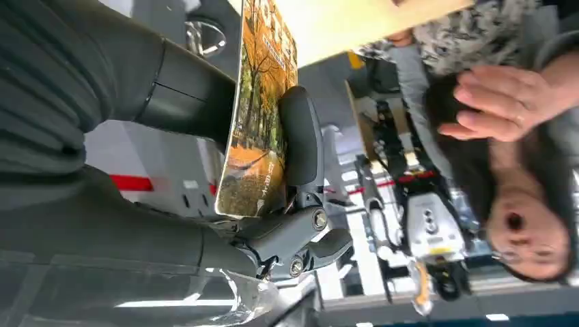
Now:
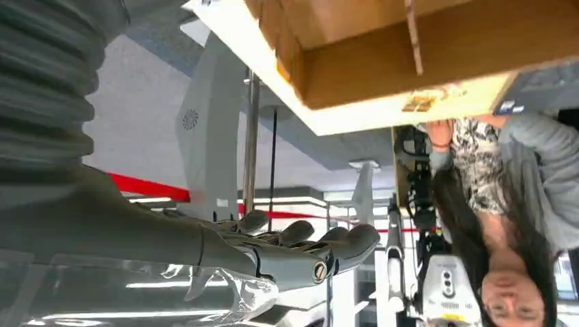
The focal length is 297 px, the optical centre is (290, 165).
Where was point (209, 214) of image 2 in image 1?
[178, 198]
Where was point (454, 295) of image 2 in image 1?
[437, 230]
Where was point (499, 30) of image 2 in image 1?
out of view
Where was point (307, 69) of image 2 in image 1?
out of view
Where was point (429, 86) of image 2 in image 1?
out of view
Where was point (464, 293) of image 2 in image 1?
[446, 226]
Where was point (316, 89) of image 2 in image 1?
out of view
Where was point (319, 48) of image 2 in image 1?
out of view
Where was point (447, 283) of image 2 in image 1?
[428, 220]
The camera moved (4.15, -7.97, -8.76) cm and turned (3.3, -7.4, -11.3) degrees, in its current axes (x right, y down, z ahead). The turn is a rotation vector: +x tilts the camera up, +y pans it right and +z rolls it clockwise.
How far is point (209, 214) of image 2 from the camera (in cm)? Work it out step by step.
In image 1: (178, 198)
Lens distortion: small
Corrected for the turn = (178, 198) rotated by (-3.3, 7.4, 11.3) degrees = (214, 195)
Disparity in y = 195 - 214 = -19 px
Pixels from centre = 195 - 165 = 30 px
Depth = (focal length * move down - pixels from centre * move ahead) / disparity = (297 * (-7.97) - 30 * (-8.76)) / (-19) = (-2367.09 - (-262.8)) / (-19) = -2104.29 / (-19) = 110.8 cm
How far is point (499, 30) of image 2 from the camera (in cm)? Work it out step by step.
In image 1: out of view, so can't triangulate
Estimated depth ~ 19.8 cm
